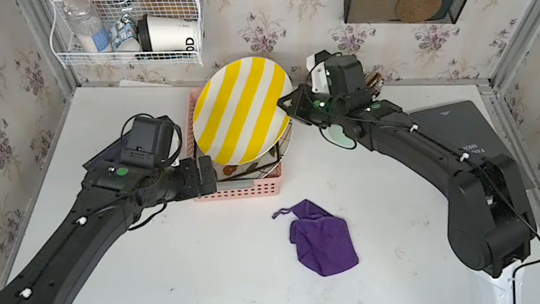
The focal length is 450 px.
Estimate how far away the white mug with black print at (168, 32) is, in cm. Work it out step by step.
True span ~ 12.7 cm
Opposite edges: (137, 32), (199, 32)
Span in the image = 199 - 137 = 62 px
Depth = focal length * true span / span in the image = 450 * 12.7 / 62 = 92.2 cm
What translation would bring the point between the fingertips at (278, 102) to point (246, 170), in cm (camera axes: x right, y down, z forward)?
-6.9, 14.6, 3.1
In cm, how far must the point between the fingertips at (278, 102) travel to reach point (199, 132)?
19.9
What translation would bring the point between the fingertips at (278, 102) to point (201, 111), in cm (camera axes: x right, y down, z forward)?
-17.6, 1.5, 9.4
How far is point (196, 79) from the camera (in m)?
1.238
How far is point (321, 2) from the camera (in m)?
1.095
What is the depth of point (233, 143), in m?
0.966
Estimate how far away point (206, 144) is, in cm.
99.4
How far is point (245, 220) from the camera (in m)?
0.973
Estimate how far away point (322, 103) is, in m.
0.828
